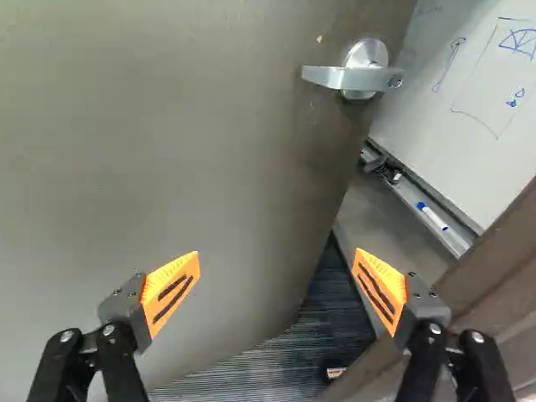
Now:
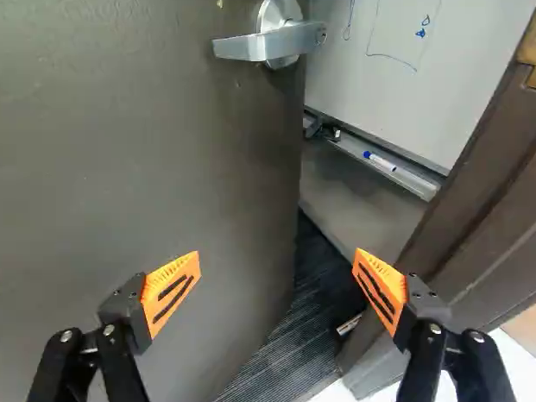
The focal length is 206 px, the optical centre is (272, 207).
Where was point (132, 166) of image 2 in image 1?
[213, 138]
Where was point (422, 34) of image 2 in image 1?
[513, 104]
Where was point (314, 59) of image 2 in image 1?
[396, 102]
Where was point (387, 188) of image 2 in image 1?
[432, 248]
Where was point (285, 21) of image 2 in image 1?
[370, 63]
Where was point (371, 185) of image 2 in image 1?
[416, 239]
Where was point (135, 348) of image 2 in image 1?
on the gripper
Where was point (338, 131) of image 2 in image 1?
[399, 175]
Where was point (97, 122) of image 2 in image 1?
[205, 100]
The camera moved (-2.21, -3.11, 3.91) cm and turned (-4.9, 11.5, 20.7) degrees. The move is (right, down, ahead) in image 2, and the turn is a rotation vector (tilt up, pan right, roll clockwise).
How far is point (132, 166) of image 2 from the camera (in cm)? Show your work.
In image 1: (213, 138)
Lens distortion: small
Corrected for the turn = (213, 138) rotated by (4.9, -11.5, -20.7) degrees = (135, 147)
Shift in y = 147 − 166 = -19 px
Pixels from centre = 147 − 207 = -60 px
Depth = (focal length × move down − pixels from centre × move ahead) / shift = (206 × (-3.11) − (-60) × 3.91) / (-19) = (-640.66 − (-234.6)) / (-19) = -406.06 / (-19) = 21.4 cm
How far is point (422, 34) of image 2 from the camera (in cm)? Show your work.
In image 1: (513, 104)
Lens distortion: too large to triangulate
Depth ≈ 46.7 cm
